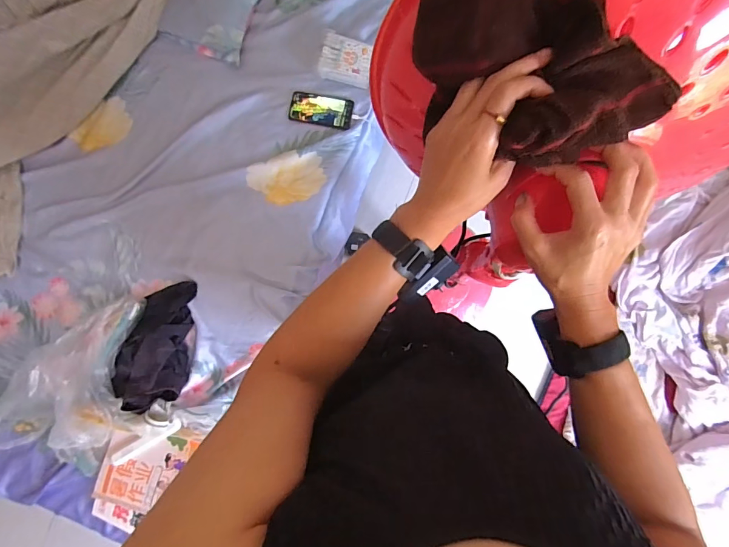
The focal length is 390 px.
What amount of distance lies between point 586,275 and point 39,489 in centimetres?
137.6

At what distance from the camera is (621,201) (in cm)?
32.7

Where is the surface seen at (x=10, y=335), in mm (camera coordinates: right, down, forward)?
(-994, 173, 1106)

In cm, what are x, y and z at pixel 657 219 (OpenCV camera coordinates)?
(101.3, -18.5, 136.2)

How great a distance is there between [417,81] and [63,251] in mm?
1115

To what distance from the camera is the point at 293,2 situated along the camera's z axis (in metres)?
1.06

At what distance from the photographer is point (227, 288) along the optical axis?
3.488ft

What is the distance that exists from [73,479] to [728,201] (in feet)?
7.27

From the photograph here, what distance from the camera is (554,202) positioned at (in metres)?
0.36

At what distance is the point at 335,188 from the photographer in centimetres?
106.1

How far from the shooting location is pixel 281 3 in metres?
1.07

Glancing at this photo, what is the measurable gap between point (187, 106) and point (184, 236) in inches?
14.27

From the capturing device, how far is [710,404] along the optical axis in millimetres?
1284

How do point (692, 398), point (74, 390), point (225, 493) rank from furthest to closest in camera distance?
point (692, 398) > point (74, 390) > point (225, 493)

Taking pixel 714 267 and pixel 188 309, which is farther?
pixel 714 267

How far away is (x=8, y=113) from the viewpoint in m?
1.02

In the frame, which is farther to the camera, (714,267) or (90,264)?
(714,267)

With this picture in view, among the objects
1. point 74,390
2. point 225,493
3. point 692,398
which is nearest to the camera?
point 225,493

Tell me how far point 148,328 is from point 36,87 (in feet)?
2.26

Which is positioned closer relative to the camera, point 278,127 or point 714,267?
point 278,127

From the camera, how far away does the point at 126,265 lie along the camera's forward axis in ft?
3.54

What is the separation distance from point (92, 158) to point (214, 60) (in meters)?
0.45

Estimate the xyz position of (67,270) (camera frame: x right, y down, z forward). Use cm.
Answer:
(-80.2, -0.7, 106.5)
